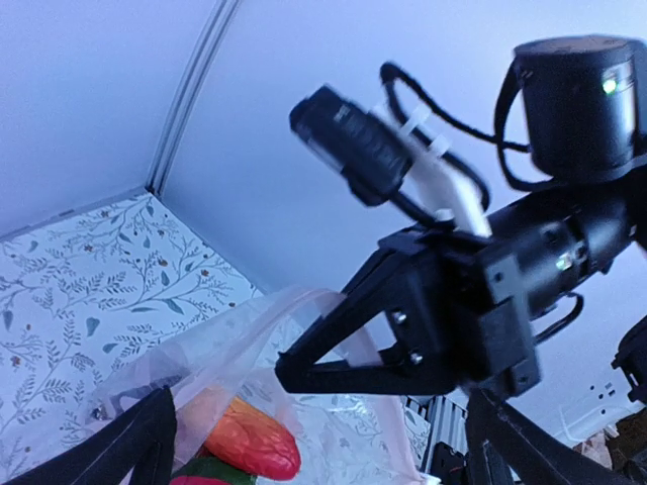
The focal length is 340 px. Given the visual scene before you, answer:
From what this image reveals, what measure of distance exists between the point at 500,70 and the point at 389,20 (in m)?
0.18

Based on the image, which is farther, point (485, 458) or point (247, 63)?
point (247, 63)

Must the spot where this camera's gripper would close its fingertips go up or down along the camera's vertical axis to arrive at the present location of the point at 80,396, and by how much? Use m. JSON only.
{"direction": "down", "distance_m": 0.128}

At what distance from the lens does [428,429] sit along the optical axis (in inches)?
20.90

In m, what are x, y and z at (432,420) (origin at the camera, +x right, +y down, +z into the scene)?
(0.207, 0.338, 0.554)

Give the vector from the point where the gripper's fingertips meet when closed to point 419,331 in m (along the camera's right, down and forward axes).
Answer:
(0.040, -0.014, 0.039)

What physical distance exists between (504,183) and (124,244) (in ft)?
1.99

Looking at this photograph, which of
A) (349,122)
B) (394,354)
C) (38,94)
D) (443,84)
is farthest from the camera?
(443,84)

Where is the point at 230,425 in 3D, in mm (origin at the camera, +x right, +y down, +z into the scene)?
(-64, 135, 217)

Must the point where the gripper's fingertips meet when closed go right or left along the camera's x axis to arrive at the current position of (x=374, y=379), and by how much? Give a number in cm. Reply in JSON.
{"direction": "right", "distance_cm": 2.4}

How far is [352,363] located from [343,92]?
44.7 centimetres

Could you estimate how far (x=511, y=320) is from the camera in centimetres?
10.4

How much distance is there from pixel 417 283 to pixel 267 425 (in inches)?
6.86

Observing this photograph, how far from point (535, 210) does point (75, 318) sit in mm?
490

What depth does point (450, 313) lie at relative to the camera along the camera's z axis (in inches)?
5.10

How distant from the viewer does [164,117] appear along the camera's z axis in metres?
0.59

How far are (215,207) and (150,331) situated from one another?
29.5 centimetres

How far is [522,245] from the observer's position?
0.13 m

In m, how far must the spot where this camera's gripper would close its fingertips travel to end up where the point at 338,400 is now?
0.45

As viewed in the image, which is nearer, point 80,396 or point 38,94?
point 80,396

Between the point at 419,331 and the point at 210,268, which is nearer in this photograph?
the point at 419,331

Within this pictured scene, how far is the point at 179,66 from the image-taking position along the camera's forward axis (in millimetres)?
530

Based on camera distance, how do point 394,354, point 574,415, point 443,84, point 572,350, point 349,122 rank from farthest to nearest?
point 572,350 → point 443,84 → point 574,415 → point 394,354 → point 349,122

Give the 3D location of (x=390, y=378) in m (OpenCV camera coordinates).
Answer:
(0.031, 0.062, 0.142)

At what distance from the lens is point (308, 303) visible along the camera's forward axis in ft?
0.48

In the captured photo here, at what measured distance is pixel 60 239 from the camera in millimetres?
431

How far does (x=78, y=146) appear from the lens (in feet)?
1.45
